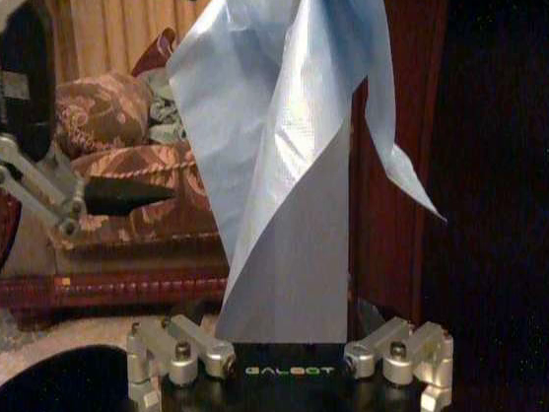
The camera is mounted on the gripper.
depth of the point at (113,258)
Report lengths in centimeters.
That's 104.3 cm.
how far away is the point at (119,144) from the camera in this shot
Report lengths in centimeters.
115.1 cm, roughly.
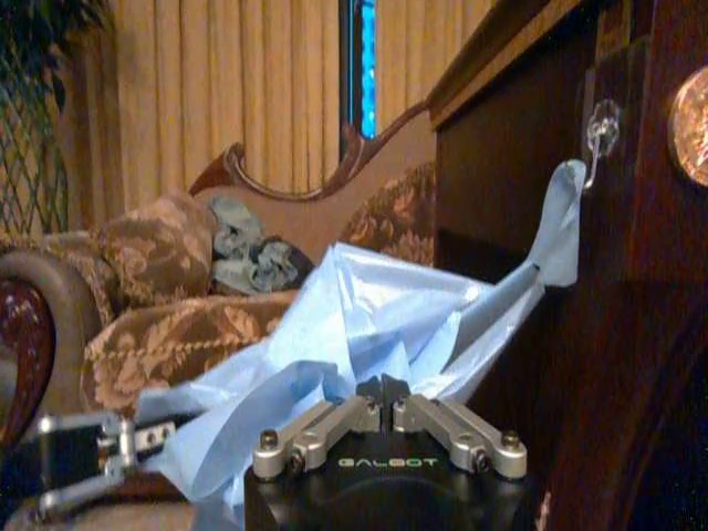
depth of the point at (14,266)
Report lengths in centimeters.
That's 92.6 cm.
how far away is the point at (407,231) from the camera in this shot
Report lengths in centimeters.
156.7 cm, roughly.
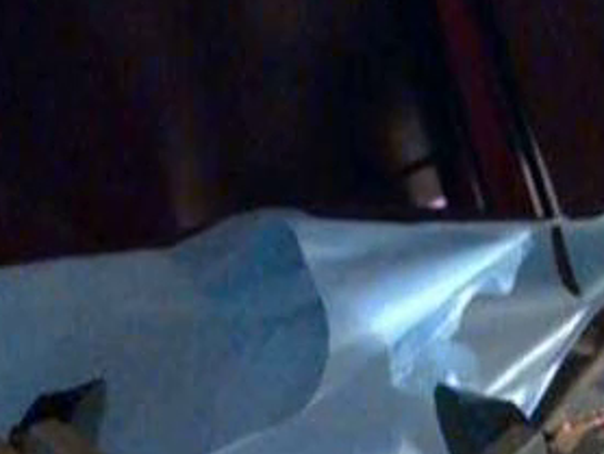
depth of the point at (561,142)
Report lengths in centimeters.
That's 35.1 cm.
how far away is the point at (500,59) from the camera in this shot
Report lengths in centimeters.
36.5 cm, roughly.
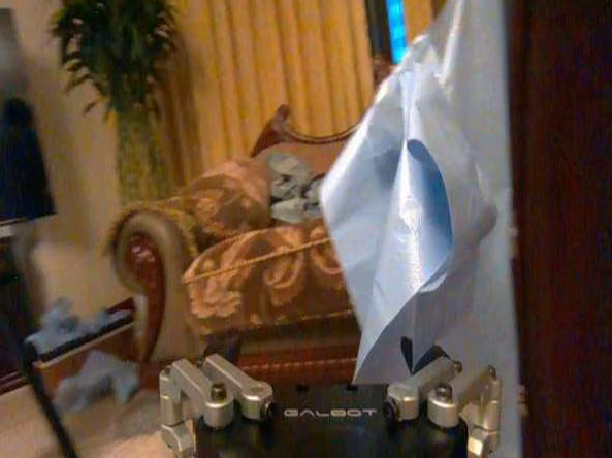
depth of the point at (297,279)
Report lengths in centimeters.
That's 100.1 cm.
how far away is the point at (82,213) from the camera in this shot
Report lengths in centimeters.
240.4 cm, roughly.
